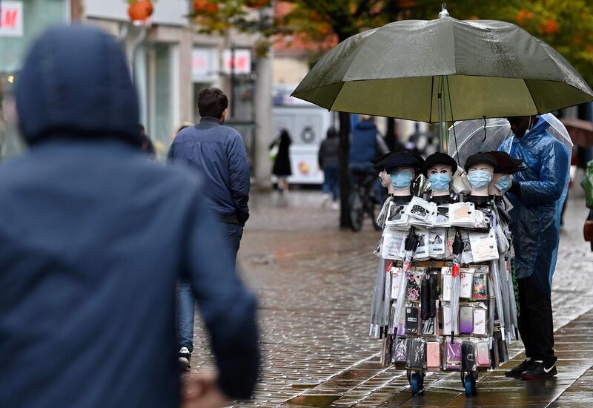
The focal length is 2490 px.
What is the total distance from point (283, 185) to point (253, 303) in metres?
58.2

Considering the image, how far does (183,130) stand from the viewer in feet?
54.9

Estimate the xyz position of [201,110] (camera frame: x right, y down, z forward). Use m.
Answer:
(-0.64, -0.62, 16.69)

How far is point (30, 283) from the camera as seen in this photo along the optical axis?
14.9 feet

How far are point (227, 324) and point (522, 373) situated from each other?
35.5ft

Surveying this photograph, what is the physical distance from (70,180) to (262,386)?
10358 mm

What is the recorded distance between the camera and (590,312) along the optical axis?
2173cm

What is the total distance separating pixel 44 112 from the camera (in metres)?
4.68

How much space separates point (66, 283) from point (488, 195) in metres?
9.87

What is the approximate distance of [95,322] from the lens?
179 inches

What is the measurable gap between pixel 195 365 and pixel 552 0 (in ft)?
121

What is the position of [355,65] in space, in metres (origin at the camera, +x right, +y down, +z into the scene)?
(0.34, -0.80, 14.40)

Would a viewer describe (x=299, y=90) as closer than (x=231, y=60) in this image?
Yes

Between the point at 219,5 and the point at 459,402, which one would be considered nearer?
the point at 459,402

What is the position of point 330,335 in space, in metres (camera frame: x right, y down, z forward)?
(0.26, 1.01, 19.09)

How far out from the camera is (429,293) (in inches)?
552

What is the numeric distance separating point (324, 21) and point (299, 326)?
21613 mm

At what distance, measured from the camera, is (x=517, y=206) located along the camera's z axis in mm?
15617

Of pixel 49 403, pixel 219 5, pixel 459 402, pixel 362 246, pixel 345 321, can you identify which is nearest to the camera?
pixel 49 403

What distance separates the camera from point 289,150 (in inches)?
2547

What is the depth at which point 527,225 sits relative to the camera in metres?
15.6

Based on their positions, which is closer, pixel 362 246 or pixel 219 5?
pixel 362 246

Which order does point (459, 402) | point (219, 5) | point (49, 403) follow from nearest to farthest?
1. point (49, 403)
2. point (459, 402)
3. point (219, 5)
